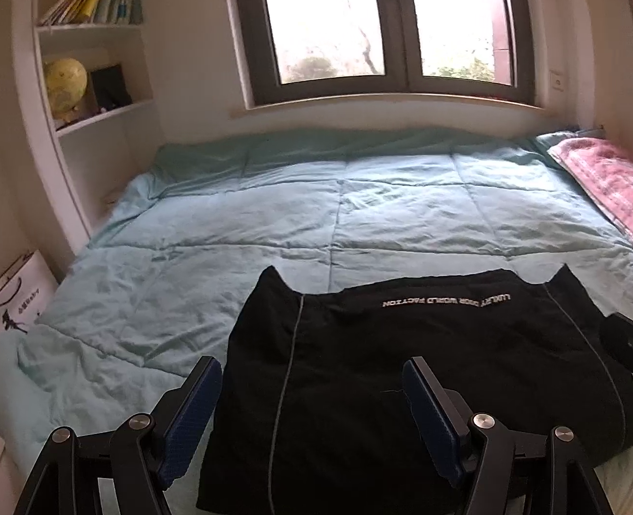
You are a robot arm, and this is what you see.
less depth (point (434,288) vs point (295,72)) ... point (434,288)
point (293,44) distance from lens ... 101.4 cm
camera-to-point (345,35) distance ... 96.9 cm
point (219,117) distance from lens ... 106.1 cm
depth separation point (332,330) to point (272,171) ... 63.6 cm
